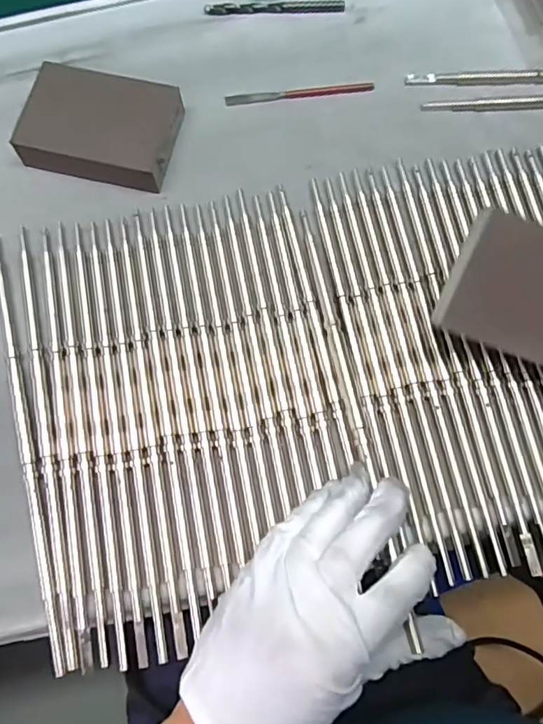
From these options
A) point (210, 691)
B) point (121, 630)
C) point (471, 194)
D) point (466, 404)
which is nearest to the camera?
point (210, 691)

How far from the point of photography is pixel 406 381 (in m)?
0.322

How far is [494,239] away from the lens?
0.274m

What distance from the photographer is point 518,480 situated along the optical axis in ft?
1.010

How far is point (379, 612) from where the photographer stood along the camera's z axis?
243 millimetres

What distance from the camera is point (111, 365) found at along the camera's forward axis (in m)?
0.323

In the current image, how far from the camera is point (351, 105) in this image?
37.9cm

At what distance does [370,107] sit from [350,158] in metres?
0.046

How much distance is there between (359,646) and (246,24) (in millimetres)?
420

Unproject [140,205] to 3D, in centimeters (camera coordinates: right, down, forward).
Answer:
(-8.8, -10.6, 35.5)

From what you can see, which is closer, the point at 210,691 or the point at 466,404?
the point at 210,691

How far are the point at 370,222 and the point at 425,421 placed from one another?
0.137 metres

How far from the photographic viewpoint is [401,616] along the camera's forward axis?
245 mm

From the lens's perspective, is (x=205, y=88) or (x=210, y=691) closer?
(x=210, y=691)

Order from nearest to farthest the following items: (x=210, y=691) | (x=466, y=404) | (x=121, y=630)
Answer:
(x=210, y=691) → (x=121, y=630) → (x=466, y=404)

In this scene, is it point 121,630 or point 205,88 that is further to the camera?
point 205,88

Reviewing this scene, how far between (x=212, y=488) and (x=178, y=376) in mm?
70

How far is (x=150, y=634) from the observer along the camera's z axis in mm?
283

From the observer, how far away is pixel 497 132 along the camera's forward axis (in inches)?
14.75

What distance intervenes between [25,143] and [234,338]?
19.1 centimetres

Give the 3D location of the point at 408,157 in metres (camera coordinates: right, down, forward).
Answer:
(0.096, -0.143, 0.368)

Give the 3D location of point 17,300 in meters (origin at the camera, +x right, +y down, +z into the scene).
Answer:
(-0.161, -0.039, 0.334)

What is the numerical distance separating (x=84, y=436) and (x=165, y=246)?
13.1 cm
